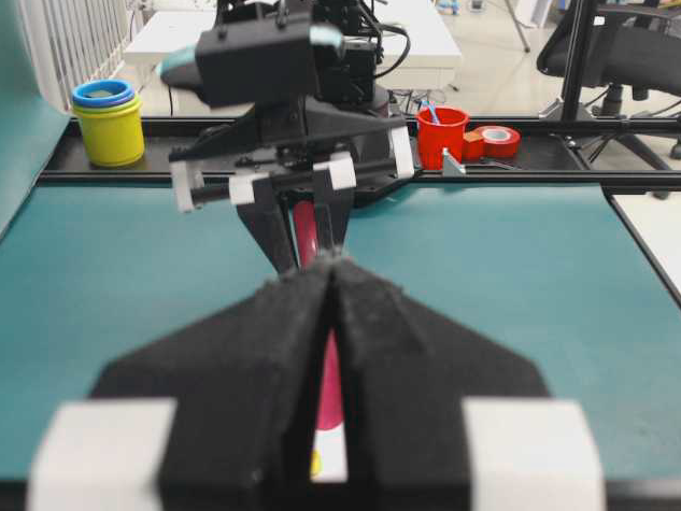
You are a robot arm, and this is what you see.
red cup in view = yes
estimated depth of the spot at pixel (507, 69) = 348.0cm
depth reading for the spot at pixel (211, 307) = 60.7cm
